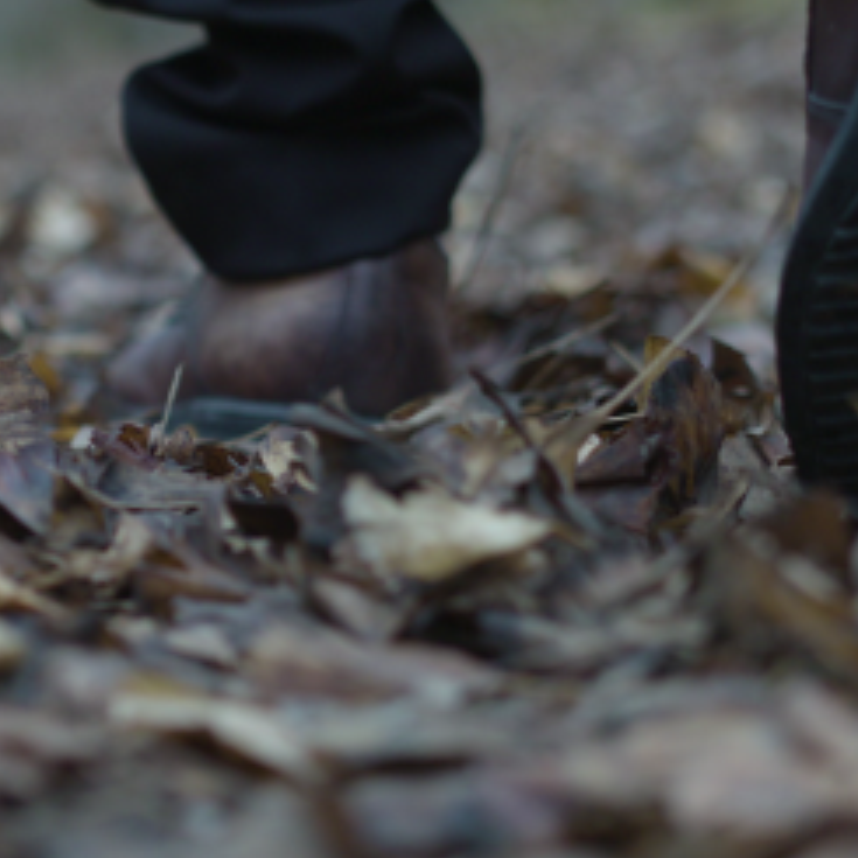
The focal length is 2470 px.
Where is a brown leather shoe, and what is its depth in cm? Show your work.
Pixel: (299, 341)
Edges: (110, 379), (446, 313)
Apparent span = √((446 − 110)² + (379 − 313)²) = 342 px
Real span ≈ 10.6 cm
Depth = focal length × real span ÷ apparent span = 2470 × 10.6 ÷ 342 = 76.6 cm
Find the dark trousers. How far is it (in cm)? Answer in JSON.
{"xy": [292, 19], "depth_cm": 73.5}
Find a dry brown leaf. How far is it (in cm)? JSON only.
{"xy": [761, 772], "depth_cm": 42.2}
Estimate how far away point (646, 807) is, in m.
0.423
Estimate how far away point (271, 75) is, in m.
0.756
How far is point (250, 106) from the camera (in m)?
0.760
